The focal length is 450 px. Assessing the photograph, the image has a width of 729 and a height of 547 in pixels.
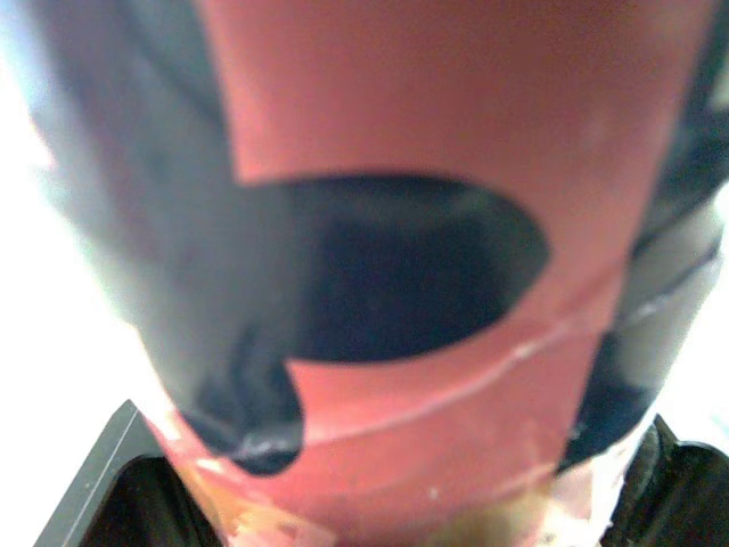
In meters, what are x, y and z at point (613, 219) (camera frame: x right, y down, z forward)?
(0.030, -0.006, 0.053)

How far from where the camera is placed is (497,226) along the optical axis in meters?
0.047

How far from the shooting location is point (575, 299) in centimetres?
5.4

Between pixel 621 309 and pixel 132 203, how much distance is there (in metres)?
0.062

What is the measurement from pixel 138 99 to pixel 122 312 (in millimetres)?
26

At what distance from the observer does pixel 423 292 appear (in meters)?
0.048

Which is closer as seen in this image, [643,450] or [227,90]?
[227,90]

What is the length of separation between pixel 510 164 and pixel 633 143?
1.7 cm

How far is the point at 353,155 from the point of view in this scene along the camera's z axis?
0.140 ft

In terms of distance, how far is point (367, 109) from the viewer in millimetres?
41

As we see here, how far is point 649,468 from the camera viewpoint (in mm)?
63

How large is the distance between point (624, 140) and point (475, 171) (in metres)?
0.020

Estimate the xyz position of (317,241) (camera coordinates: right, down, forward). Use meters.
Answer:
(-0.005, -0.003, 0.046)

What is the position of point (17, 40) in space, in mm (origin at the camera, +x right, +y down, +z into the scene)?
(-35, -23, 44)

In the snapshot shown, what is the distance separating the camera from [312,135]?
1.66 inches

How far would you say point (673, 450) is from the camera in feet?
0.198

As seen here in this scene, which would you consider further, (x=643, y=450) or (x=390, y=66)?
(x=643, y=450)

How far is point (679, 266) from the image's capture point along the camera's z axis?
0.063 meters
